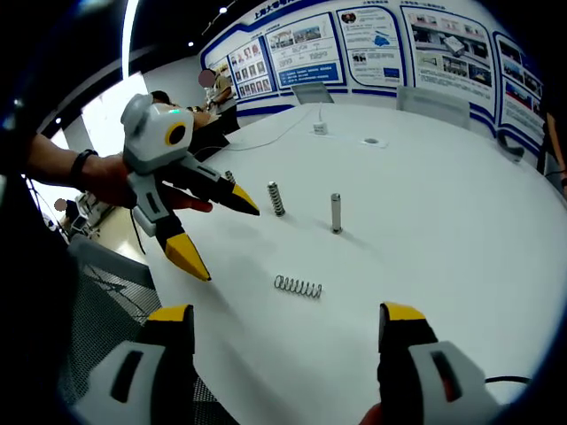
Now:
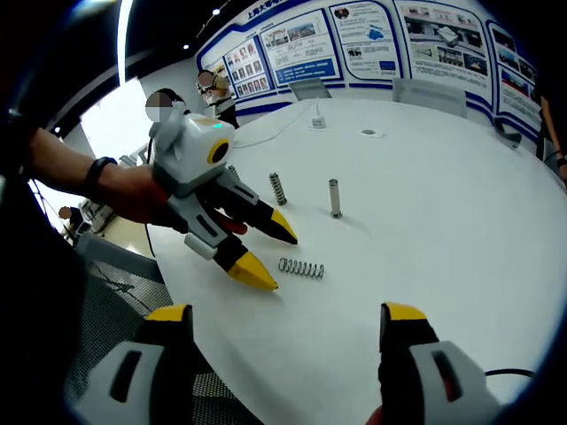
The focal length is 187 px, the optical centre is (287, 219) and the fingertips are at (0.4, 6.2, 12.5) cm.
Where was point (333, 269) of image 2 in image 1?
[331, 288]
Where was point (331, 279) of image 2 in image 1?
[329, 297]
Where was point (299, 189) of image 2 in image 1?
[299, 200]
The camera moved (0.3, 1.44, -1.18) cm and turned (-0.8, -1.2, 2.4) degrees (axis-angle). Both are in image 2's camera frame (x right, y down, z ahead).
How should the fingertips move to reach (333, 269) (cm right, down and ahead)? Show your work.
Same point in image 1: (331, 288)
Lens distortion: too large to triangulate
Depth ≈ 20.3 cm
Right of the camera ≈ 5.3 cm
Down from the camera ≈ 5.7 cm
From the fingertips = (right, down, depth) - fingertips = (5.3, 5.7, 20.3) - (0.4, 6.2, 12.5) = (4.9, -0.5, 7.8) cm
Would the fingertips close on that exact spot? no
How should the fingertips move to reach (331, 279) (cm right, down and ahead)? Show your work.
Same point in image 1: (329, 297)
Lens distortion: too large to triangulate
Depth ≈ 19.5 cm
Right of the camera ≈ 4.9 cm
Down from the camera ≈ 6.6 cm
From the fingertips = (right, down, depth) - fingertips = (4.9, 6.6, 19.5) - (0.4, 6.2, 12.5) = (4.5, 0.4, 7.0) cm
Would the fingertips close on that exact spot? no
